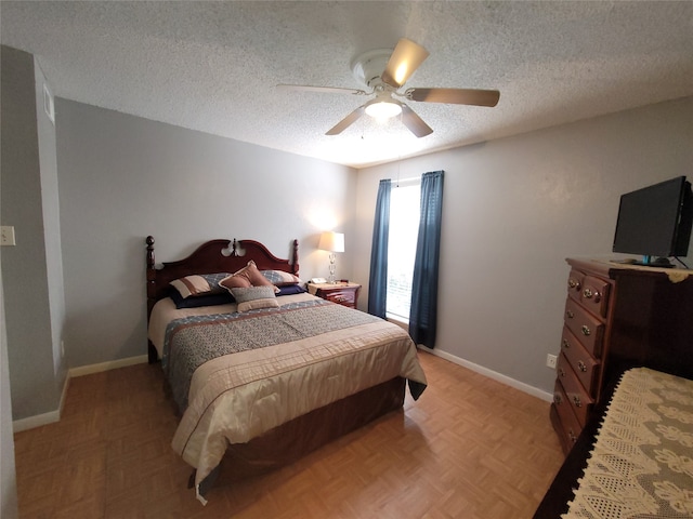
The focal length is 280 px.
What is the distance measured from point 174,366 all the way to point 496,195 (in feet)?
10.5

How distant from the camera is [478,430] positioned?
2131mm

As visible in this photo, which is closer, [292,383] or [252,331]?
[292,383]

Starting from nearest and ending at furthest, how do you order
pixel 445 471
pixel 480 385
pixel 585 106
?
pixel 445 471
pixel 585 106
pixel 480 385

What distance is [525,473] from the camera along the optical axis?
1.76m

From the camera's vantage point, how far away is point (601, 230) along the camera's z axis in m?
2.25

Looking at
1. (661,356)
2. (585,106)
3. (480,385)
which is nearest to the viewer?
(661,356)

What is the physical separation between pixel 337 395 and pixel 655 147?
9.30 ft

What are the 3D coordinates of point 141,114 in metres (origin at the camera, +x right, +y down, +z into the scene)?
(-1.94, -1.38, 2.68)

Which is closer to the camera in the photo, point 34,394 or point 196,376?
point 196,376

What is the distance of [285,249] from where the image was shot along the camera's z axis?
3857 mm

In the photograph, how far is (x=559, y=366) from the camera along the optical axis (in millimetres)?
2152

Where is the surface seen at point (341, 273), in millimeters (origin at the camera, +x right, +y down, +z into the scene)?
(-78, 218, 4551)

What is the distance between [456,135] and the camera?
2.86 meters

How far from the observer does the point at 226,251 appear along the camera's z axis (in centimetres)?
335

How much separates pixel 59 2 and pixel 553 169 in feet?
11.3

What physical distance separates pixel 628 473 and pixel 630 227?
1725 mm

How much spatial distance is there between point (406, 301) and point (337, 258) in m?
1.25

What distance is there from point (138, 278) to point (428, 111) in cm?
317

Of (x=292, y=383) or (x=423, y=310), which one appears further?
(x=423, y=310)

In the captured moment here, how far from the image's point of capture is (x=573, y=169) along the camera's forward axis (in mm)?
2387

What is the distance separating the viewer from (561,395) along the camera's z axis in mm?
2033

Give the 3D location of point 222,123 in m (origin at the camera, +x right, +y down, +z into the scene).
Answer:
(-1.23, -1.35, 2.81)
